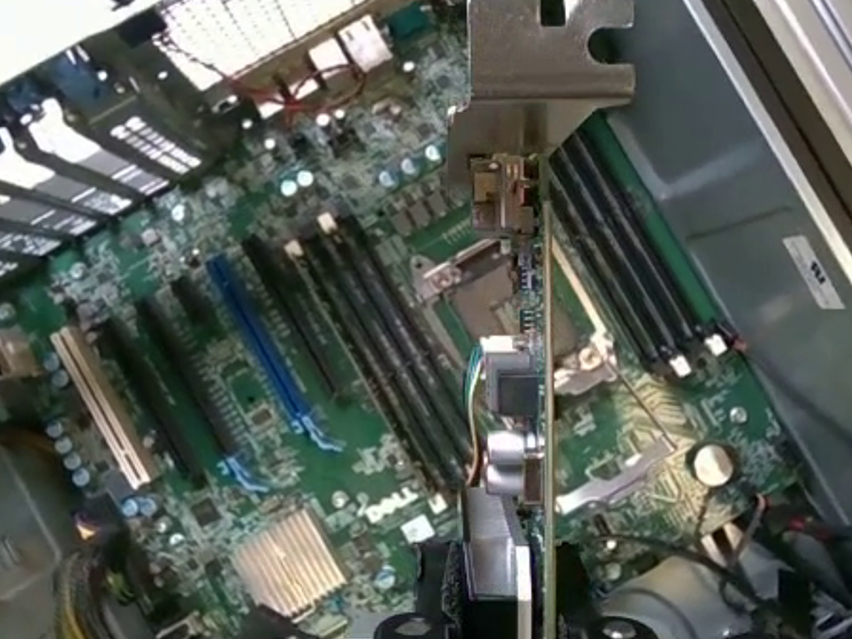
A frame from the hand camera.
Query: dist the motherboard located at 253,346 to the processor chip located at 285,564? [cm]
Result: 10.8 centimeters.
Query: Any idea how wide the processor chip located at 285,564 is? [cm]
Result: 4.5 centimeters.
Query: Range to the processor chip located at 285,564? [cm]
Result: 36.5 centimeters.
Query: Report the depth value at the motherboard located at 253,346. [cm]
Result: 36.8 centimeters.
